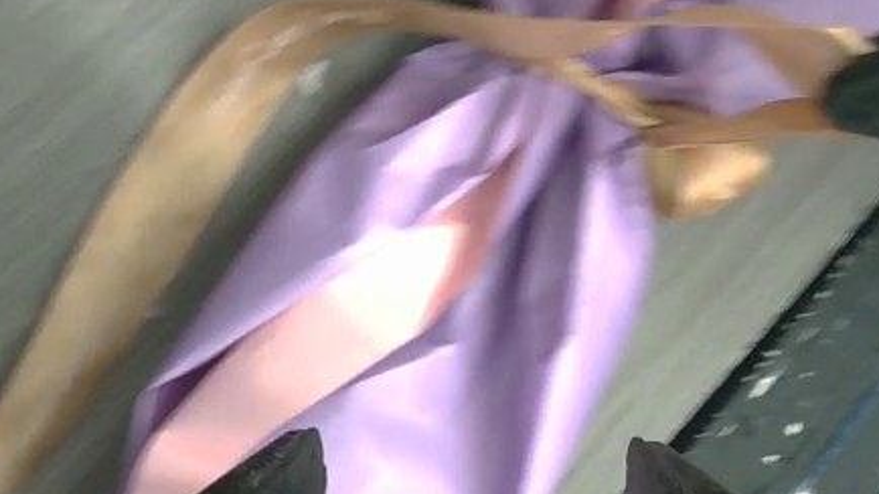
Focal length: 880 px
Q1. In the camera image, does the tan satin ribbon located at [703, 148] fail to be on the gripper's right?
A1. no

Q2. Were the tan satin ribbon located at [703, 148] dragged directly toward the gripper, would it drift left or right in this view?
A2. left

